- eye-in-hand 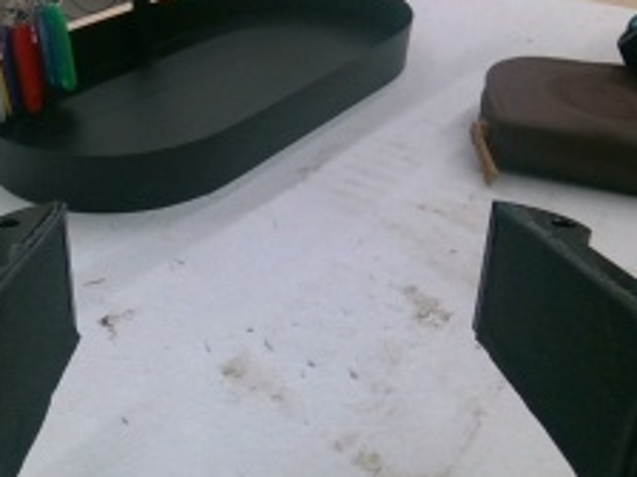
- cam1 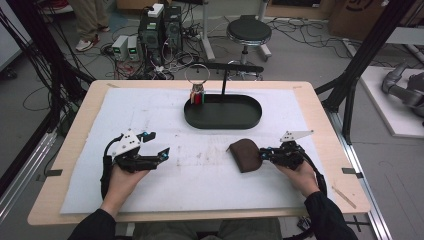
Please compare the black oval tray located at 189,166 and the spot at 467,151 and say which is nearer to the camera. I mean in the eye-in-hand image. the black oval tray located at 189,166
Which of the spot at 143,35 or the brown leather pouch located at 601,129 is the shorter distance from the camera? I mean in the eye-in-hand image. the brown leather pouch located at 601,129
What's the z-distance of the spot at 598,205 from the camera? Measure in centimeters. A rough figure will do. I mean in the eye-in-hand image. about 30 centimetres
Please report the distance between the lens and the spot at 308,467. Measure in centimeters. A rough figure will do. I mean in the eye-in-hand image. about 18 centimetres
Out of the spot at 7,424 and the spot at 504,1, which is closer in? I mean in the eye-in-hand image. the spot at 7,424
